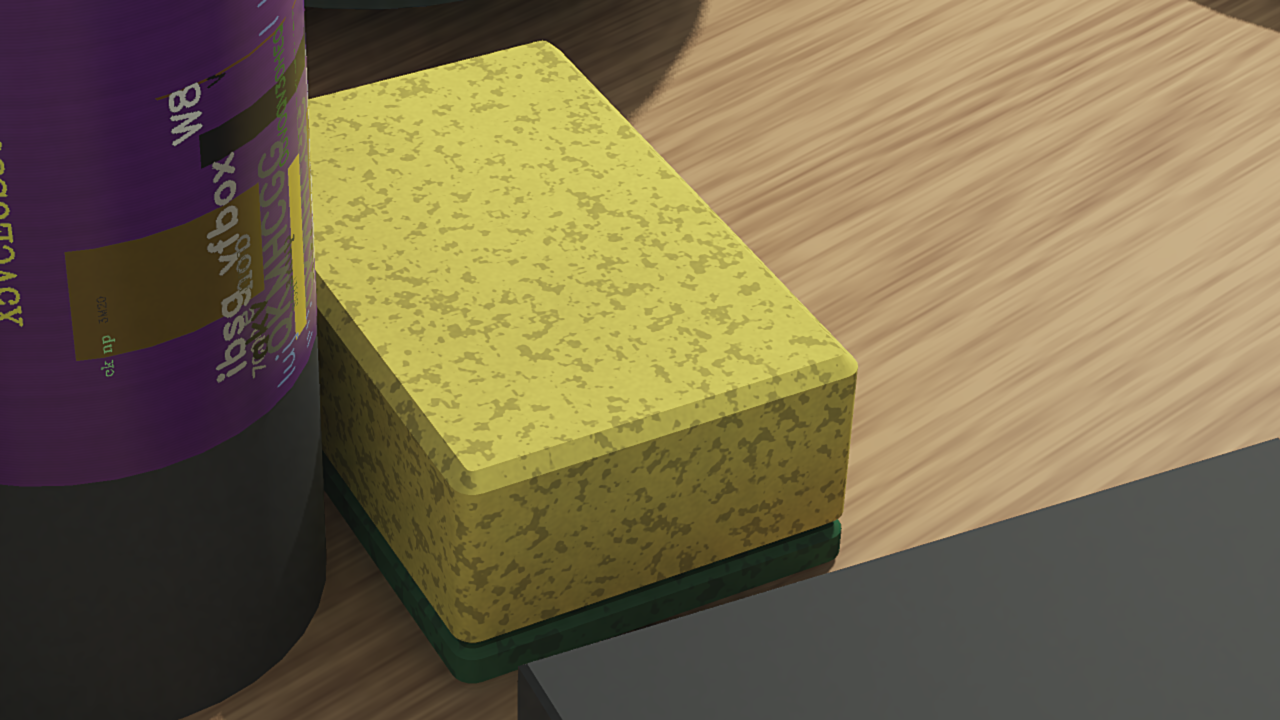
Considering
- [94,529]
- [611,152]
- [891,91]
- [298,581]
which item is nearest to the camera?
[94,529]

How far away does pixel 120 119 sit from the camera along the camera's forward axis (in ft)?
1.003

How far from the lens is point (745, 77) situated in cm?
48.0

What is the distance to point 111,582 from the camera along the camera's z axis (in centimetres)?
34.3

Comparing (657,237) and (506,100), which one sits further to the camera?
(506,100)

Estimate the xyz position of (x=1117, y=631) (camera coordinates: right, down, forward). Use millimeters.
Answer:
(55, 32, 341)

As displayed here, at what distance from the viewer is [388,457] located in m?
0.365

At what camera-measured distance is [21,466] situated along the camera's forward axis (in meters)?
0.330

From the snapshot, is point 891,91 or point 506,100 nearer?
point 506,100

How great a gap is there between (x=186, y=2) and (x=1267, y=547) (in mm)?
145

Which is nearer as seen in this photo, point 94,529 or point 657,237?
point 94,529

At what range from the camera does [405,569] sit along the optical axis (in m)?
0.374

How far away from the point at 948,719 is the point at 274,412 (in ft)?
0.284

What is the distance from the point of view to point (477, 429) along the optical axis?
0.353 m

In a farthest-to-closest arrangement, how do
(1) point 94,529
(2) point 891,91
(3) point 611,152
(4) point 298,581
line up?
(2) point 891,91 → (3) point 611,152 → (4) point 298,581 → (1) point 94,529

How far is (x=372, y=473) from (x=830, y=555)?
2.41 inches

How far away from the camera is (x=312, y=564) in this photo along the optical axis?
370mm

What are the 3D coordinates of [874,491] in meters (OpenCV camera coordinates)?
(0.032, 0.018, 0.398)

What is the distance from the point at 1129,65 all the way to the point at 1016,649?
0.175 meters

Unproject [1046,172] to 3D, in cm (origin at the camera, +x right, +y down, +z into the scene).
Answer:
(6.4, -2.9, 46.1)

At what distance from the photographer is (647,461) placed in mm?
357

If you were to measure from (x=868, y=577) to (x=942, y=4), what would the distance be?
178 millimetres

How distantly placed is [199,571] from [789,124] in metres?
0.157
